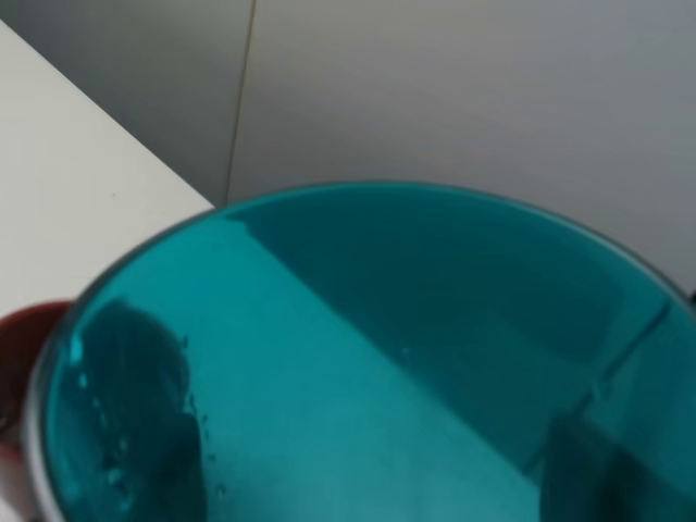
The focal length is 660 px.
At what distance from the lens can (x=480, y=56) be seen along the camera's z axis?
452 mm

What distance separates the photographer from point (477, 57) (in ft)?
1.486
